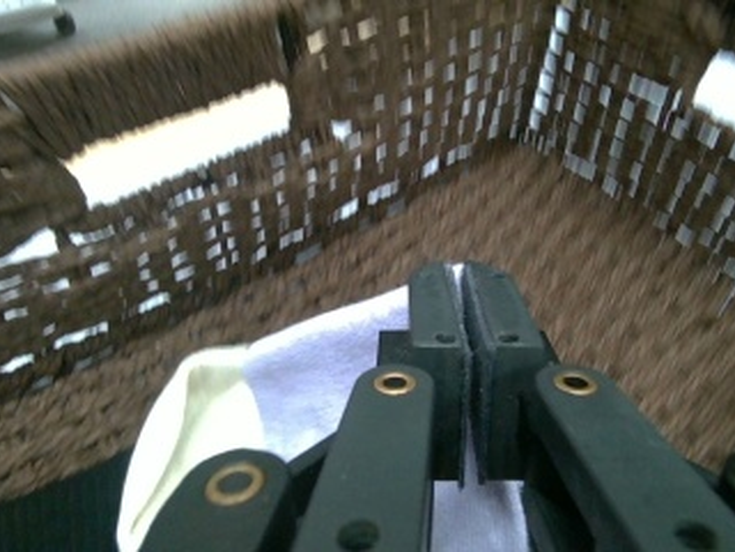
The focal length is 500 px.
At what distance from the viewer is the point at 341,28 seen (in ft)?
0.600

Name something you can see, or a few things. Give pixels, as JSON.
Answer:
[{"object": "white cloth", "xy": [308, 369]}]

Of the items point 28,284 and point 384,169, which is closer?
point 28,284

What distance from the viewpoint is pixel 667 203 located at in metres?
0.235

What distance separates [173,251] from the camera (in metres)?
0.197

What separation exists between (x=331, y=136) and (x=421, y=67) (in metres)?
0.050

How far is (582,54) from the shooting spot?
237 millimetres

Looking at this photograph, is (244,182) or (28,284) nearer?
(28,284)

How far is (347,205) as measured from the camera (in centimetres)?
24.4

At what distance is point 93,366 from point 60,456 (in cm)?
3.5

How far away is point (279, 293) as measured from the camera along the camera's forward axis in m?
0.225

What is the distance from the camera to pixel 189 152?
0.180 metres

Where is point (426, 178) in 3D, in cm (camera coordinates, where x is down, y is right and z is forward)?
(-5.2, 3.2, 26.5)

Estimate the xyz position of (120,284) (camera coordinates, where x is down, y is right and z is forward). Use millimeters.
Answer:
(3, -91, 192)

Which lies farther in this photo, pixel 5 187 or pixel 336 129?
pixel 336 129

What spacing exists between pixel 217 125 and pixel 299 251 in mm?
77

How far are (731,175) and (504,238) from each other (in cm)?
10.1

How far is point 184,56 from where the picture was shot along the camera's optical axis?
158mm
